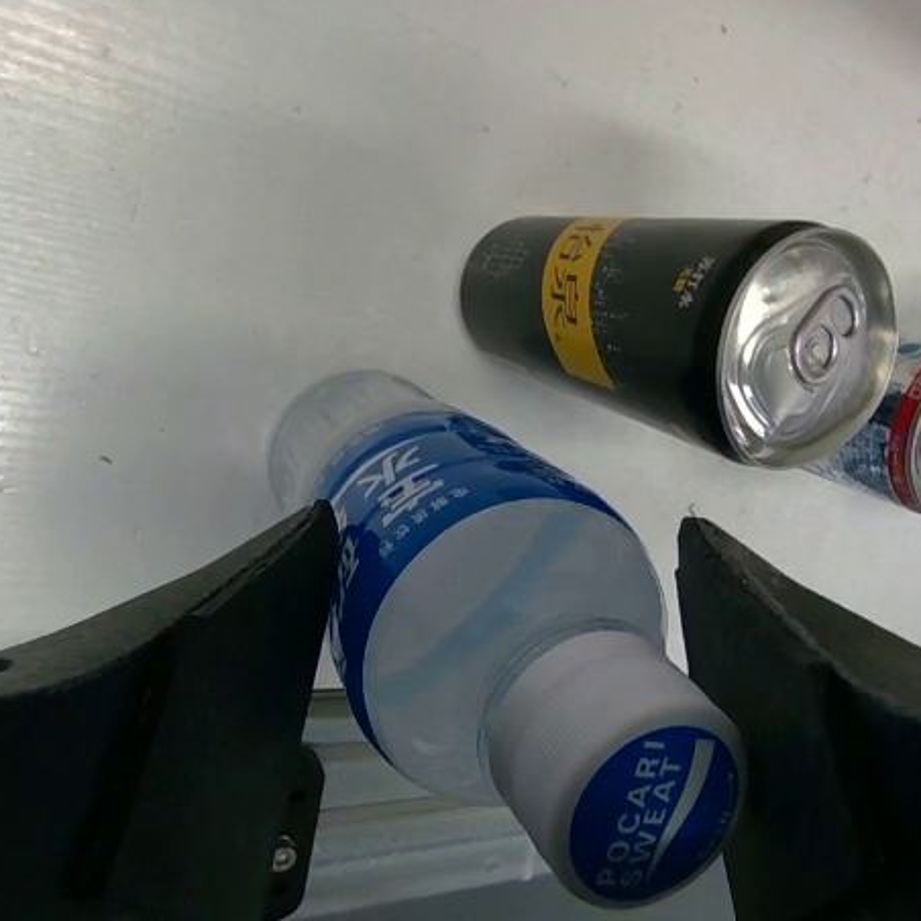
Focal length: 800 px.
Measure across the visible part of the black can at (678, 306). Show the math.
Physical size ≈ 5.3 cm
Endpoints: (676, 433), (680, 219)
Apparent size = √((680 - 676)² + (433 - 219)²) = 214 px
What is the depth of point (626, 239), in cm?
20.8
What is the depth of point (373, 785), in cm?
7.7
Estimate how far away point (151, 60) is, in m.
0.23
